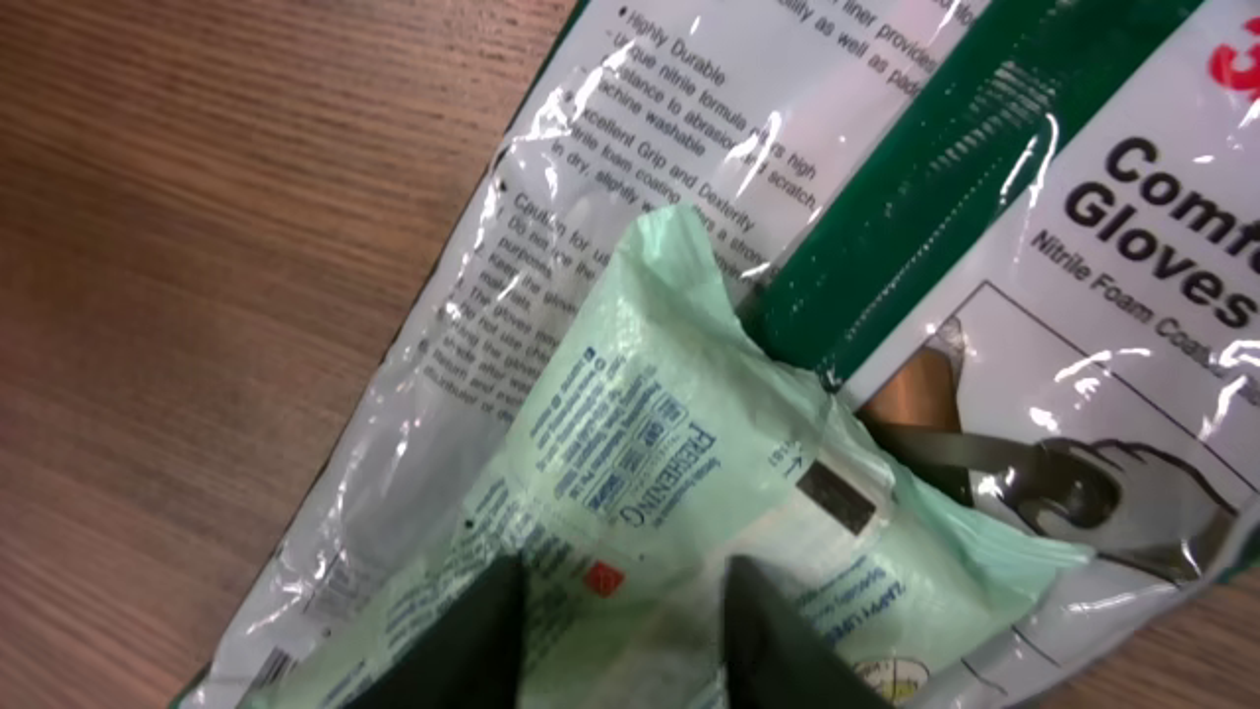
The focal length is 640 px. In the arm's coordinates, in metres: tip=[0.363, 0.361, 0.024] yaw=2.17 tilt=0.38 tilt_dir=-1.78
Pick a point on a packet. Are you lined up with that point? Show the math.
Packet: at (676, 444)
Spot straight below the gripper: (622, 587)
Offset right in the picture ≈ 0.008 m
Offset up in the picture ≈ 0.025 m
Picture right, in the arm's axes = (cos(yaw), sin(yaw)) = (cos(2.17), sin(2.17)) = (-0.564, 0.826)
Picture up, in the arm's axes = (-sin(yaw), cos(yaw)) = (-0.826, -0.564)
Move = offset right × picture right + offset up × picture up = 0.008 × (-0.564, 0.826) + 0.025 × (-0.826, -0.564) = (-0.025, -0.007) m
Goal = tip + move = (0.363, 0.361) + (-0.025, -0.007) = (0.338, 0.354) m
Length of the move = √((-0.025)² + (-0.007)²) = 0.026 m
Lined up (within 0.02 m)? 0.026 ≥ 0.02, so no
